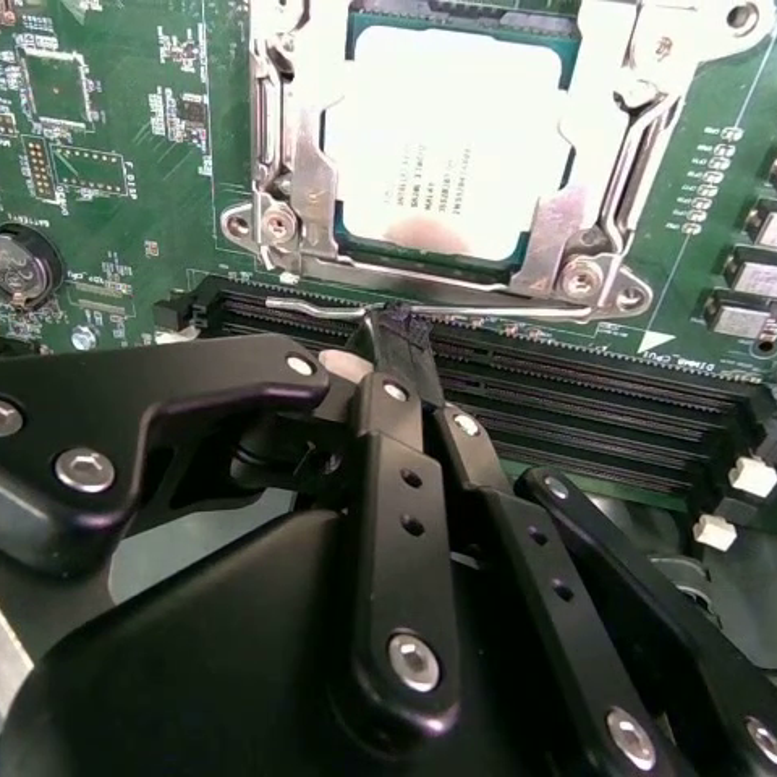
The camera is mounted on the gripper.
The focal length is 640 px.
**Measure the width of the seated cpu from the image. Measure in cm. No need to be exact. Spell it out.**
five centimetres

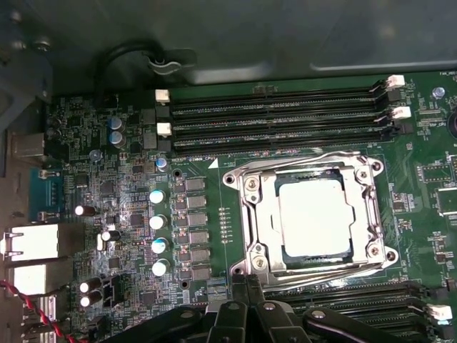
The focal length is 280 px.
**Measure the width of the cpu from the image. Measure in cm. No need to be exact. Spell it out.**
four centimetres

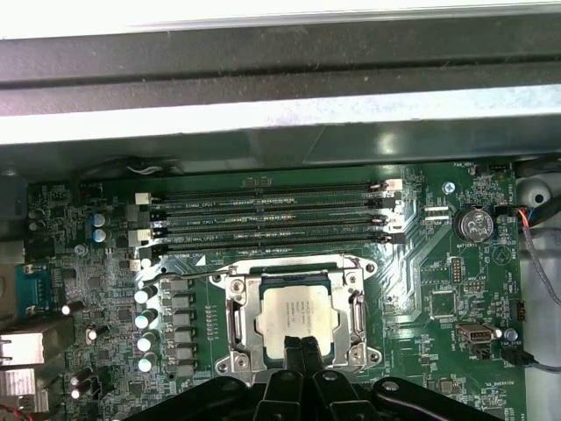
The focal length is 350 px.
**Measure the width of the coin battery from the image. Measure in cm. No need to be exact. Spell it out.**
two centimetres

